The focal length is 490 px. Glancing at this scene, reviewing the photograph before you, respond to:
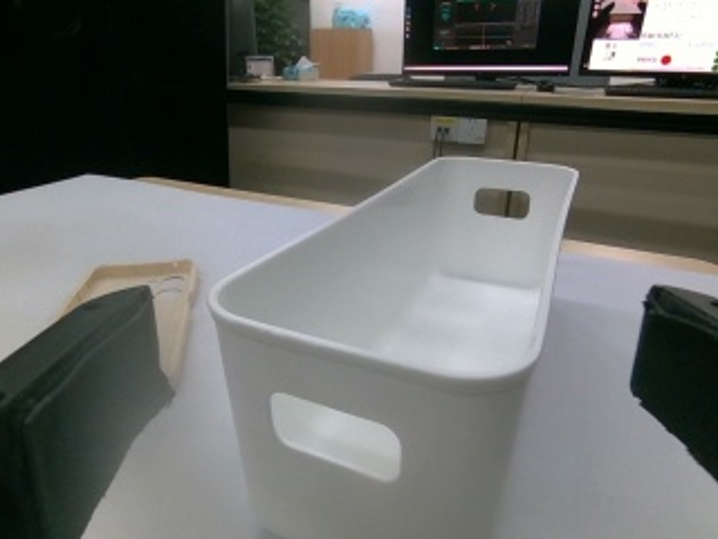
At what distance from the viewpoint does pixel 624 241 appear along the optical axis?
57.77 inches

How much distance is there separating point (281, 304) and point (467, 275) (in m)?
0.227

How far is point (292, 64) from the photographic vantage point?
219.5 centimetres

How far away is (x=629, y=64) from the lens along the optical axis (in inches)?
61.38

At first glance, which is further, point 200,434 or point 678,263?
point 678,263

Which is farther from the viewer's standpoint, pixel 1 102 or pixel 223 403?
pixel 1 102

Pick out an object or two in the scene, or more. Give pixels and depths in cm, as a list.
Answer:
- bin [387,371]: 12.1 cm
- case [171,324]: 32.2 cm

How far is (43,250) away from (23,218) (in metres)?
0.121

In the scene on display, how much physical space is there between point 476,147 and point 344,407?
148.1 centimetres

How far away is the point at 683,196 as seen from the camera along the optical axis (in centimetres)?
135.9

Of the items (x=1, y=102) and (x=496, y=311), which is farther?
(x=1, y=102)

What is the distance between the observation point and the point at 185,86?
1.461 meters

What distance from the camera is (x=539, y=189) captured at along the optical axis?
0.347 m

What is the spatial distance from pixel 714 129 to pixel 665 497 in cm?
103.6

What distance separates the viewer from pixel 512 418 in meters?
0.124

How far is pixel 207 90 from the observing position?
143.6 cm

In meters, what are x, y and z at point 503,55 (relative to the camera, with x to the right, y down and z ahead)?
(0.510, -0.757, 1.720)

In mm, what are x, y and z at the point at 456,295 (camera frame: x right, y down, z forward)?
(72, 19, 363)
